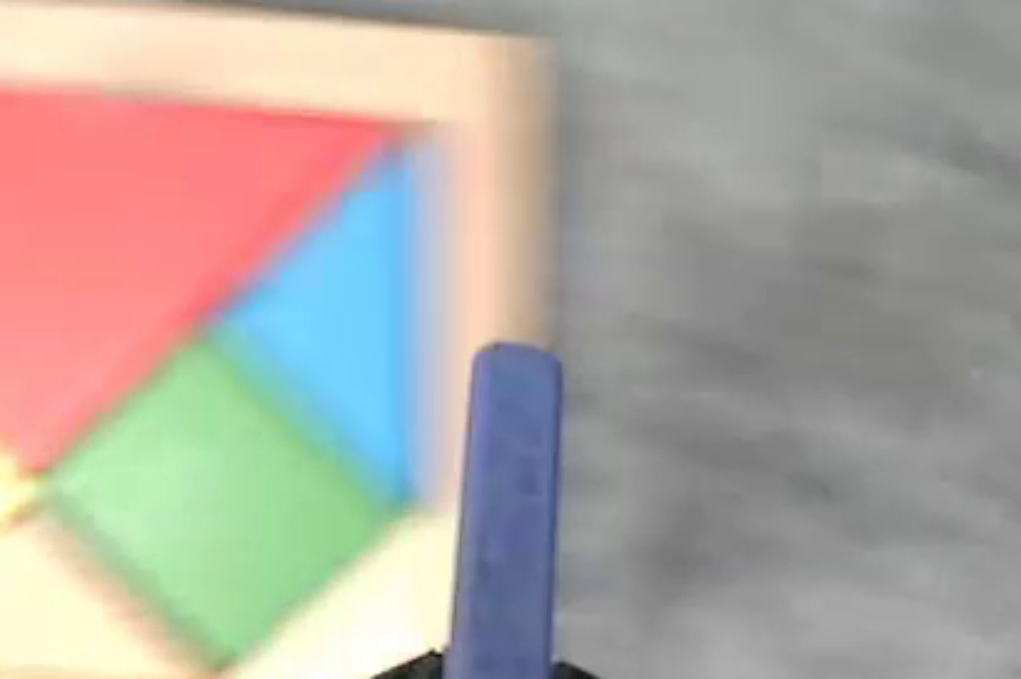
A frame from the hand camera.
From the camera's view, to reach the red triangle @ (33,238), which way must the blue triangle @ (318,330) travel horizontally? left
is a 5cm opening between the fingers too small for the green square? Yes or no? no
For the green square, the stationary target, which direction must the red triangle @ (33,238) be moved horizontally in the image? right
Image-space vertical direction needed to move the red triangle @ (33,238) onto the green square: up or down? down
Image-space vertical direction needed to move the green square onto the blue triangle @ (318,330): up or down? up
